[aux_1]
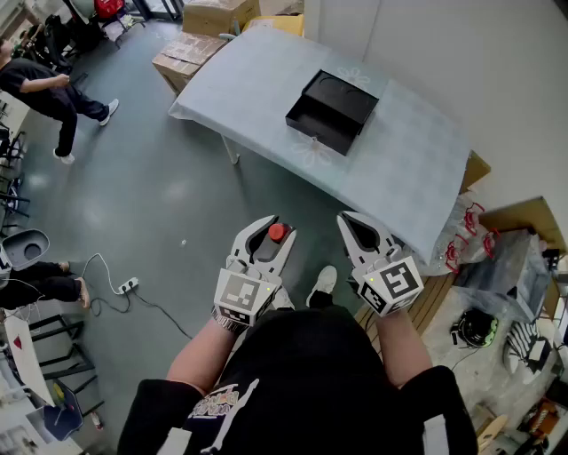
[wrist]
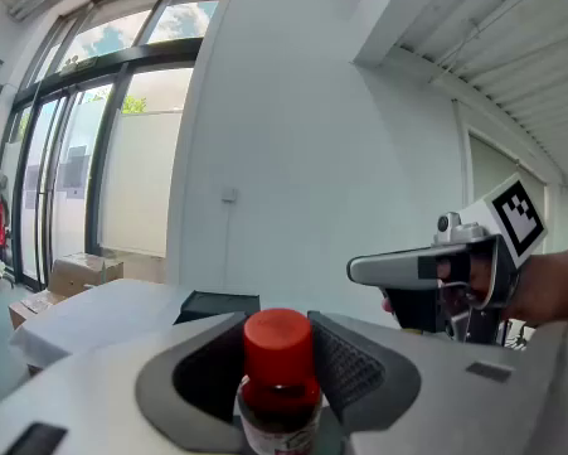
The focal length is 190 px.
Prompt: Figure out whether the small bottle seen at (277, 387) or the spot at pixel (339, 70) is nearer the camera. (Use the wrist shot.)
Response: The small bottle seen at (277, 387).

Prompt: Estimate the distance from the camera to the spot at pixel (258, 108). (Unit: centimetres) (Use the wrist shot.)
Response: Looks like 110.5 cm.

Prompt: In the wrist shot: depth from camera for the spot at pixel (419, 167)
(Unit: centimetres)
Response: Approximately 124.8 cm.

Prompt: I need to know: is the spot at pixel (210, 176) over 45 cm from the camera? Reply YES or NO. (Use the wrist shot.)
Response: YES

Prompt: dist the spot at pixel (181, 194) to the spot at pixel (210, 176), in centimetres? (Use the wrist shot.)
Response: Estimated: 21.7 cm.

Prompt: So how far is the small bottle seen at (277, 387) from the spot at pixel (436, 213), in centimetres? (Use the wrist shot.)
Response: Somewhere around 170.9 cm.

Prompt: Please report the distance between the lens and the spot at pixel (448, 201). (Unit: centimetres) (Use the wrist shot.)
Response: Its depth is about 129.5 cm.

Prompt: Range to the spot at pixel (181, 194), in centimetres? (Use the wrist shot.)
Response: I'd estimate 105.8 cm.

